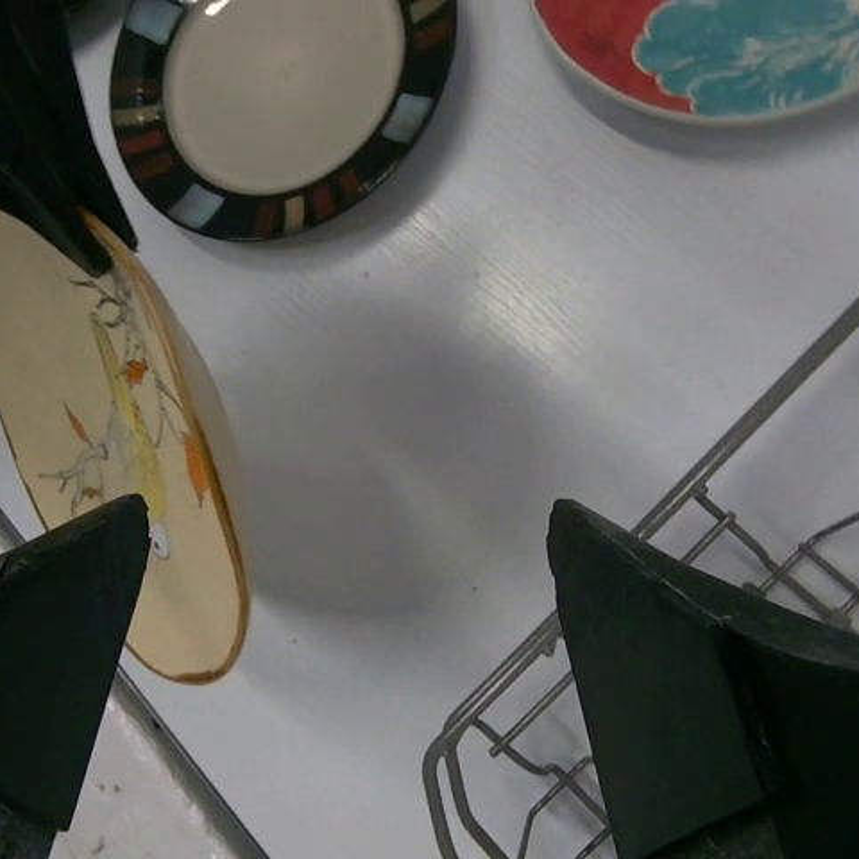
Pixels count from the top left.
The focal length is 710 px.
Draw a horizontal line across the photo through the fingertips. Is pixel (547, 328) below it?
No
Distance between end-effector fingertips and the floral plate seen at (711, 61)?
About 32.2 cm
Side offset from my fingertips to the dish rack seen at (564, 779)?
Right 10.1 cm
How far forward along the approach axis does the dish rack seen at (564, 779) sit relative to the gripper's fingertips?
About 0.6 cm
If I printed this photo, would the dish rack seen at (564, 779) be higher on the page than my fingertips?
No
